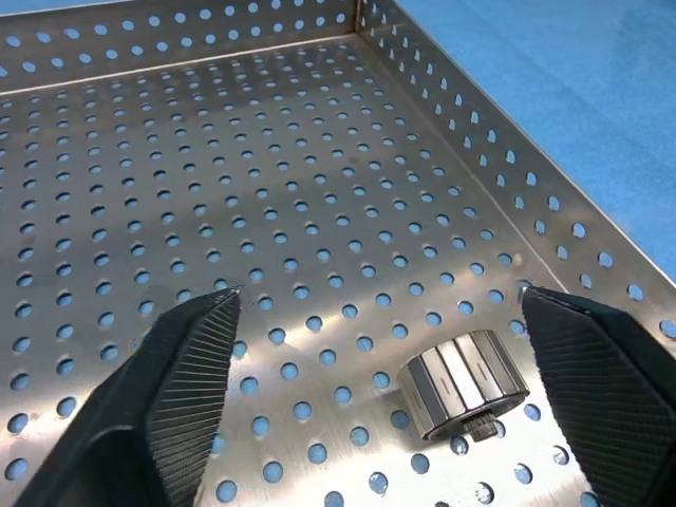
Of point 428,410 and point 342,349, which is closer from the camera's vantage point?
point 428,410

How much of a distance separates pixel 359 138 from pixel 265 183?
0.072 meters

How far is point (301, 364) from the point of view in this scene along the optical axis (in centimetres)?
17.9

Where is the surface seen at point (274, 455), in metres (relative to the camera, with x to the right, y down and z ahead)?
(-0.021, 0.076, 0.156)

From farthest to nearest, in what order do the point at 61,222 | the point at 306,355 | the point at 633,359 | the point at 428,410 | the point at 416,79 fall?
1. the point at 416,79
2. the point at 61,222
3. the point at 306,355
4. the point at 428,410
5. the point at 633,359

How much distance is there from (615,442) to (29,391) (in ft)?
0.653

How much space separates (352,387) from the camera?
17.3 cm

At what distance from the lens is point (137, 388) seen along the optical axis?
0.203ft

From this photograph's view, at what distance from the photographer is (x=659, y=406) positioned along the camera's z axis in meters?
0.062

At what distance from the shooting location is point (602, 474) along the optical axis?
0.243 ft

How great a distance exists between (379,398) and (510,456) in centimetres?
5.4

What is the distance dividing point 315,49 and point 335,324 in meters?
0.241

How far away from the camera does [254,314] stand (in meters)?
0.192

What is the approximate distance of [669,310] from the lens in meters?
0.169

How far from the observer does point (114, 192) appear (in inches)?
9.16

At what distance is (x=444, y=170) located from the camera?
25.6cm

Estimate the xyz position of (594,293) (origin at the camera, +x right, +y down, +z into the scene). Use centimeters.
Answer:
(12.5, 1.9, 19.6)

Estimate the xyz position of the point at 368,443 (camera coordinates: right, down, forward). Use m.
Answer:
(0.014, 0.073, 0.160)

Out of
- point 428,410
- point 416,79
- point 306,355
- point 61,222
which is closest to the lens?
point 428,410

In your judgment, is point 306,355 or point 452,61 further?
point 452,61

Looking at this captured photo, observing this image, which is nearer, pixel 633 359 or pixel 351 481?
pixel 633 359

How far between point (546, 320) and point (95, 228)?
0.214 metres

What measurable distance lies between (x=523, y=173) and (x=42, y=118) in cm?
29.6
